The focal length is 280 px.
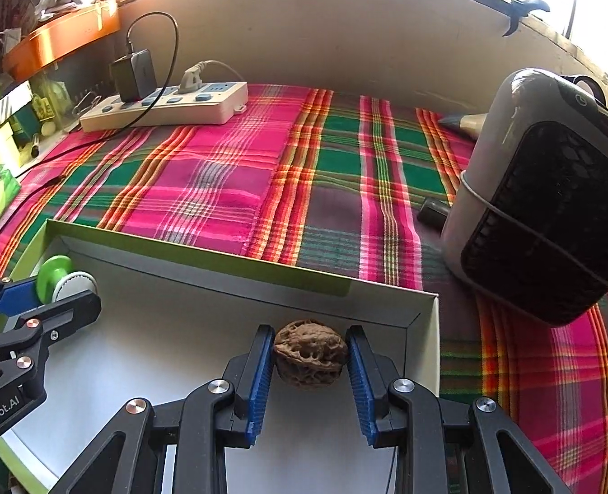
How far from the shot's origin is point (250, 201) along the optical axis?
0.188 m

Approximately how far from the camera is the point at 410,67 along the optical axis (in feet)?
1.102

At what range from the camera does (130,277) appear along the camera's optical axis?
0.470 feet

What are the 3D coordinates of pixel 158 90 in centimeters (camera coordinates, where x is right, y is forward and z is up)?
(-19.7, 29.7, 21.6)

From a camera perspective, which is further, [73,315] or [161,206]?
[161,206]

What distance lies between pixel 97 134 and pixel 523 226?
1.477ft

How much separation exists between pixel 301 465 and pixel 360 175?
199mm

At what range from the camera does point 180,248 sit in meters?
0.119

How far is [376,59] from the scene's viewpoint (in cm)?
34.1

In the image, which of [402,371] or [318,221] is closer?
[402,371]

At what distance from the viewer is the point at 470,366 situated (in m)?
0.119

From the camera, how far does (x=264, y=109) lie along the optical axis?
0.292m

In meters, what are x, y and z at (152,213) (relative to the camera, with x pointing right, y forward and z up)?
(-0.110, 0.179, 0.025)

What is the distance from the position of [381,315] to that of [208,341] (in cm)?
8.4

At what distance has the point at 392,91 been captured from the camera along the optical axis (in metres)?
0.373

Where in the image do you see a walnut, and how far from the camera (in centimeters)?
[311, 351], 9.7 centimeters

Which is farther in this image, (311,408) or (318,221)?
(318,221)

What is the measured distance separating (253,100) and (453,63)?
0.985 ft
